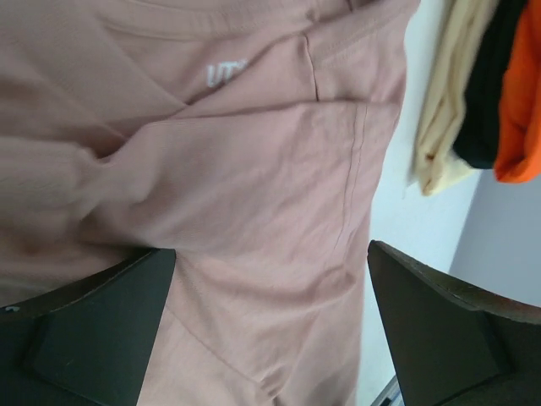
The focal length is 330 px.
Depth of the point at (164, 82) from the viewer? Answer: About 11.7 cm from the camera.
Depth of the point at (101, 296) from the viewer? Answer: About 8.8 cm from the camera.
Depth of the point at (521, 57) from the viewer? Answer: About 23.3 cm from the camera.
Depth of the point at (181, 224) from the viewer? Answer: About 13.5 cm from the camera.
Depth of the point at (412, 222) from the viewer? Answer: About 37.6 cm from the camera.
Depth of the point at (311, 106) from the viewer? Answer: About 16.9 cm from the camera.
